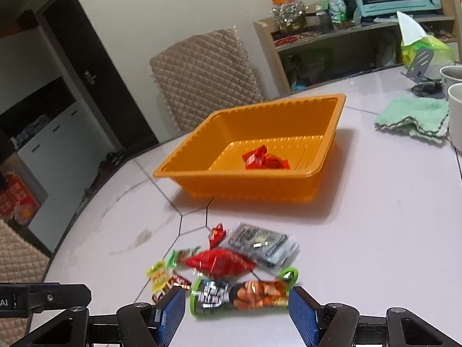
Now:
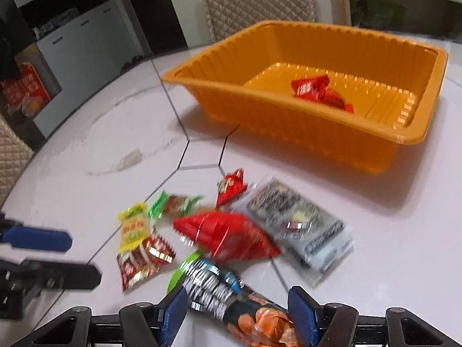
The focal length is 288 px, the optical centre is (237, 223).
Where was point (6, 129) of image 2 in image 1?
[14, 235]
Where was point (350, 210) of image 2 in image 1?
[292, 227]
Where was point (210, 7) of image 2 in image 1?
[168, 98]
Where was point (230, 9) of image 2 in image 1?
[185, 96]
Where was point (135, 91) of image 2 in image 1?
[129, 187]
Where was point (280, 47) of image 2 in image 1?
[230, 130]
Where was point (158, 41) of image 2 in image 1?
[127, 137]
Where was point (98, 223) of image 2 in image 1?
[131, 283]
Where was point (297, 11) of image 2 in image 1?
[242, 84]
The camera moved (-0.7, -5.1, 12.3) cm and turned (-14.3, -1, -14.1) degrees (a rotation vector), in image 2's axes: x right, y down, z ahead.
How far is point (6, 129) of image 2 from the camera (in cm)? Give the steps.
In image 1: (14, 235)
Lens distortion: too large to triangulate
Estimated depth ≈ 71.2 cm
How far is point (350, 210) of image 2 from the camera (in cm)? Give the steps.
In image 1: (292, 227)
Lens distortion: too large to triangulate
Estimated depth ≈ 21.5 cm
